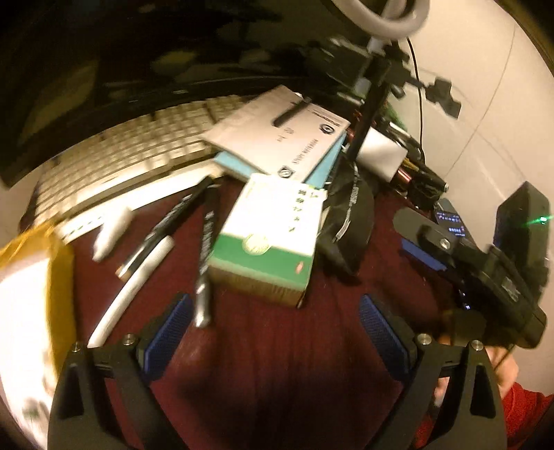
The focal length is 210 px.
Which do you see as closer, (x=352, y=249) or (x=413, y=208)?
(x=352, y=249)

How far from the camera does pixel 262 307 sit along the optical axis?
0.17 metres

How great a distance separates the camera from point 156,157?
214mm

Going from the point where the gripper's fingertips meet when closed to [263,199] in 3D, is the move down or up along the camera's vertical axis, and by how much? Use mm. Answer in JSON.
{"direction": "up", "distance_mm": 64}

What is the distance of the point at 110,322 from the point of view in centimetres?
12.7

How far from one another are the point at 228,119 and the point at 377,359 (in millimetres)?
322

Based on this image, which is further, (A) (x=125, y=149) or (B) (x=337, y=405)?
(A) (x=125, y=149)

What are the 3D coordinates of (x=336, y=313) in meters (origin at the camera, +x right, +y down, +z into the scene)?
(0.052, 0.069, 0.172)

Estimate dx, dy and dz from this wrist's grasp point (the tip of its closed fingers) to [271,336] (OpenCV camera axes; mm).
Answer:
(-3, 47, 24)

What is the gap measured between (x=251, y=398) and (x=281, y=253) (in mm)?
115

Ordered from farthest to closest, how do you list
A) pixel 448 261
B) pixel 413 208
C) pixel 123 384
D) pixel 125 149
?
pixel 413 208 → pixel 125 149 → pixel 448 261 → pixel 123 384

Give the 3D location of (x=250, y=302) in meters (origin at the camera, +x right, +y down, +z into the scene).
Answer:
(-0.021, 0.057, 0.169)

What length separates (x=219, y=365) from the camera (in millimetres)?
136

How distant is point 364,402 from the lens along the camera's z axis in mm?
126

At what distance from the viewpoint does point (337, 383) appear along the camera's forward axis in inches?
5.38

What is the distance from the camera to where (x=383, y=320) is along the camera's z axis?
0.269 ft

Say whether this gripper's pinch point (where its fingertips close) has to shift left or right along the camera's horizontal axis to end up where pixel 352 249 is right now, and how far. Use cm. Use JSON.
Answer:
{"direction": "right", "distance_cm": 6.1}

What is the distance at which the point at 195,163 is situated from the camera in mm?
241

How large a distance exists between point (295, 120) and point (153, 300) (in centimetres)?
28.3

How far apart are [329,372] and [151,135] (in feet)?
1.09

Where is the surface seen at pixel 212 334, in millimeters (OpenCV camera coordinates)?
(-51, 79, 149)

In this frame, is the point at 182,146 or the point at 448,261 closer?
the point at 448,261

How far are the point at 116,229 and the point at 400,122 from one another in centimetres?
45.9

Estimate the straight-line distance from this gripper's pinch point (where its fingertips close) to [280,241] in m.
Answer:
0.04

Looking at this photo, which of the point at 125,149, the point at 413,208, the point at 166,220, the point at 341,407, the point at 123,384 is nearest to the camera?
the point at 123,384

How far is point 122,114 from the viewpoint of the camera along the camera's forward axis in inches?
8.35

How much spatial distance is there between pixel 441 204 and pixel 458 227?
0.167ft
